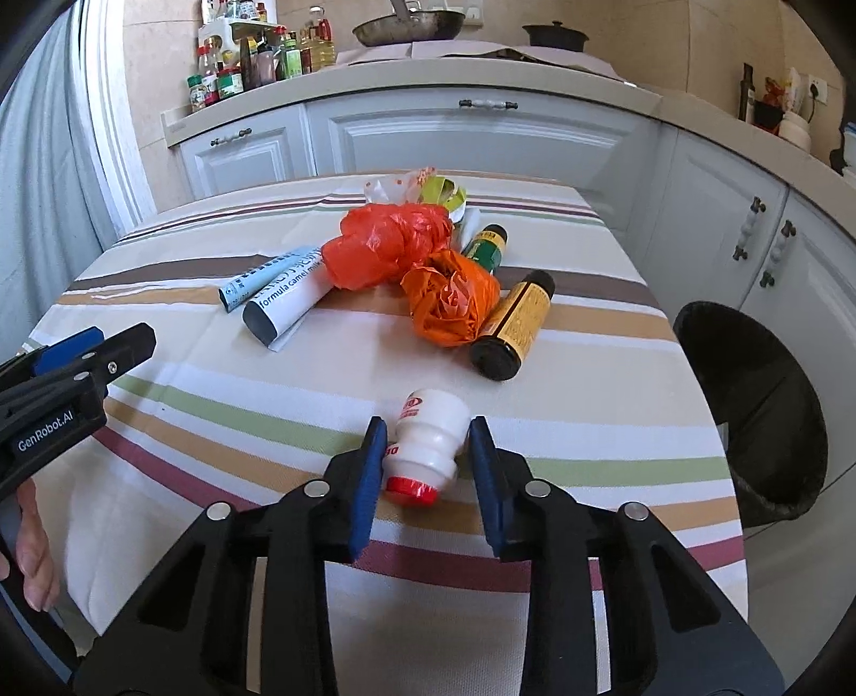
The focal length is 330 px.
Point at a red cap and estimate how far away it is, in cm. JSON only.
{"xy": [411, 490], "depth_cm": 9.8}
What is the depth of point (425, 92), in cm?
52.7
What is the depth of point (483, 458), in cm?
9.5
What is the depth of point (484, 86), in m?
0.51
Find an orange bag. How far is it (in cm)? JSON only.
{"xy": [448, 299], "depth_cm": 13.6}
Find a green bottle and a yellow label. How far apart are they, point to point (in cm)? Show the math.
Green bottle: pixel (483, 246), depth: about 19.2 cm
Yellow label: pixel (511, 326), depth: about 14.0 cm
Gap across the image: about 5.2 cm
Depth gap = 19.2 - 14.0 = 5.2 cm
Distance = sqrt(gap across the image^2 + depth gap^2) = sqrt(5.2^2 + 5.2^2) = 7.4 cm
